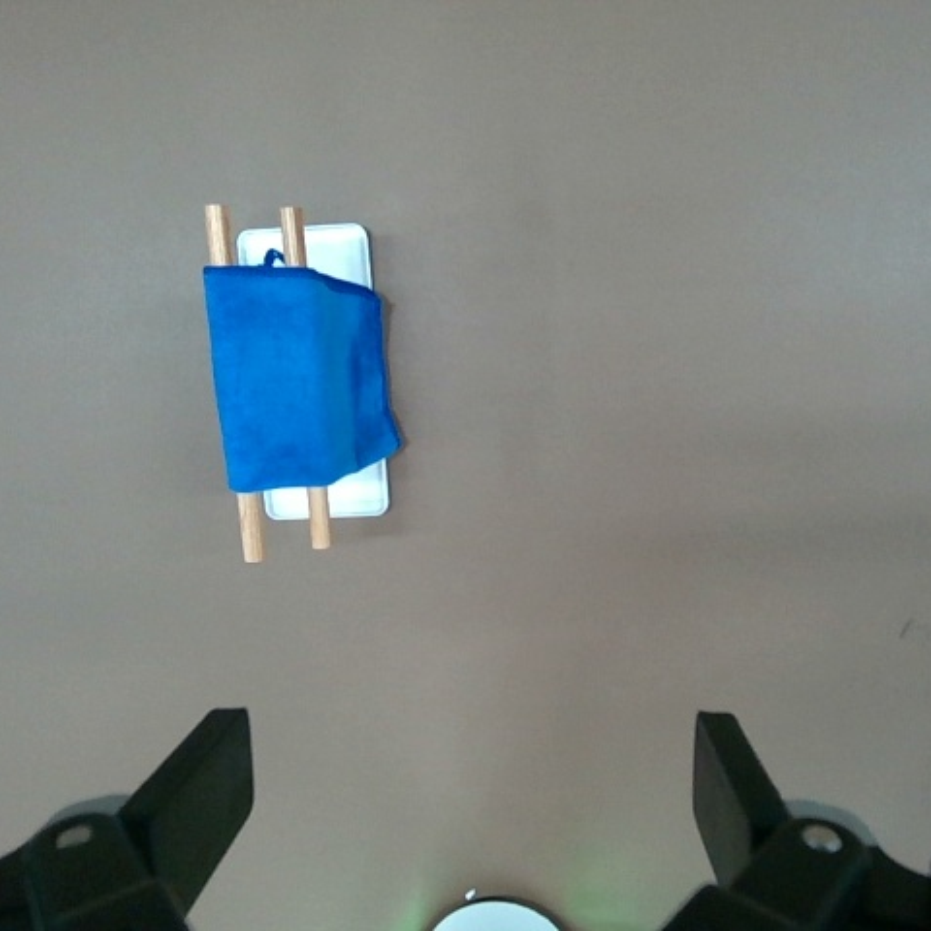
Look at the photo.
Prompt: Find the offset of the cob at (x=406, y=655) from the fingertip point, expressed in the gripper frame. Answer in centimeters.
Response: not in frame

Prompt: How far from the tips of my gripper is the bright blue towel in centimeters? Just the number.
Response: 40.0

